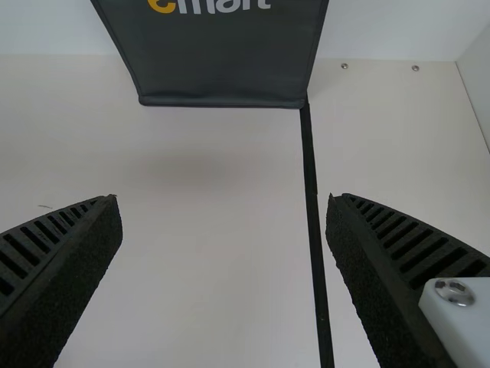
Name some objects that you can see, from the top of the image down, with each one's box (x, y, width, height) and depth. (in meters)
- dark gray emart bag: [91, 0, 237, 108], 0.431 m
- black strap: [300, 98, 34, 270], 0.427 m

